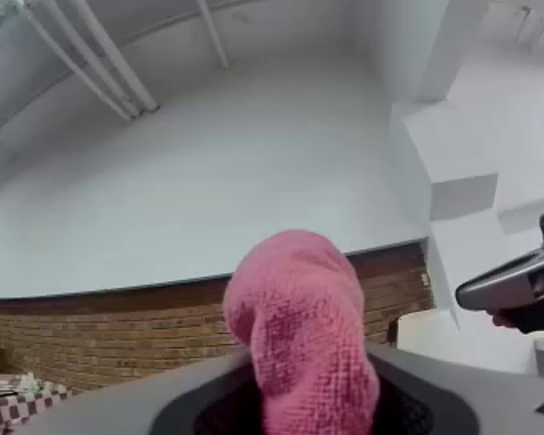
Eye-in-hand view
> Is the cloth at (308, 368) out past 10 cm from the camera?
no
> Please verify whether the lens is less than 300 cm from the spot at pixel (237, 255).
yes
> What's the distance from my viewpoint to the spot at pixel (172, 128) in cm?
160 cm
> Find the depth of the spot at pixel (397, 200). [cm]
115 cm
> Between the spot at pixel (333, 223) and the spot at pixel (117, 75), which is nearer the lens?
the spot at pixel (333, 223)
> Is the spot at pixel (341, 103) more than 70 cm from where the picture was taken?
yes
